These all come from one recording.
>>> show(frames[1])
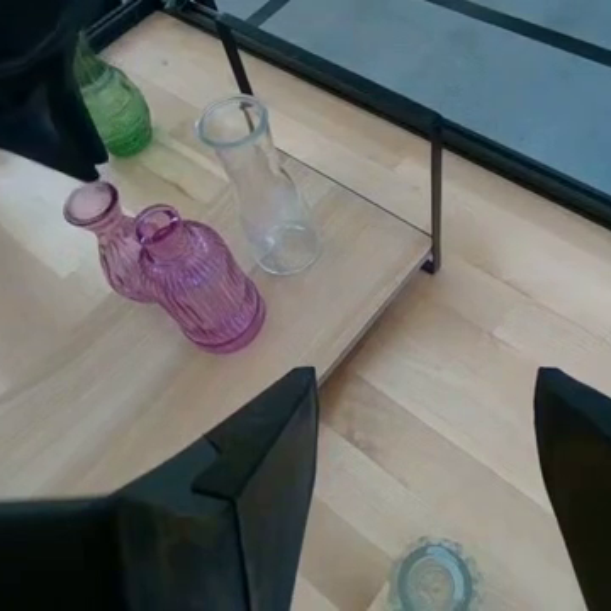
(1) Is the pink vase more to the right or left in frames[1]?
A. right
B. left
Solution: B.
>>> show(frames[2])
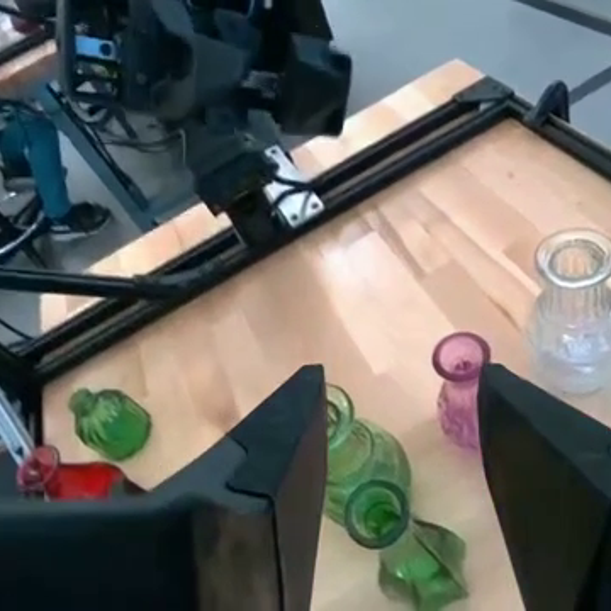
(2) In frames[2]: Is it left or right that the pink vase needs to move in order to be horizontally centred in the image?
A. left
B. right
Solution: A.
